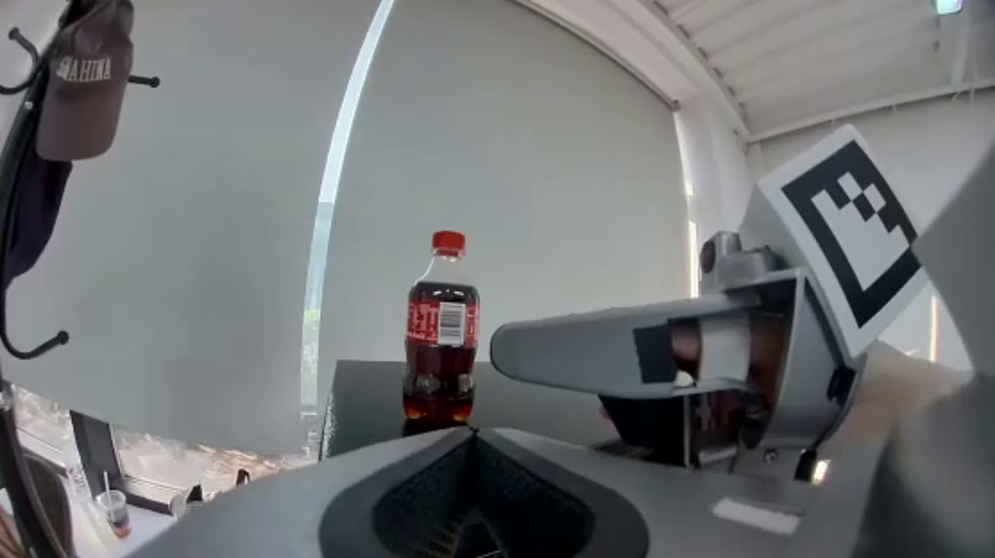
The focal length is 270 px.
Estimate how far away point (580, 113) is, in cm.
97.7
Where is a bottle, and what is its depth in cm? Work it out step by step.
Location: (444, 301)
Edges: (406, 324), (476, 329)
Apparent span = √((476 - 406)² + (329 - 324)²) = 70 px
Real span ≈ 5.6 cm
Distance from the camera = focal length · real span / apparent span = 270 · 5.6 / 70 = 21.6 cm
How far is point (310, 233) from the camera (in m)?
0.601
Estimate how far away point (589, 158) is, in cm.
98.1
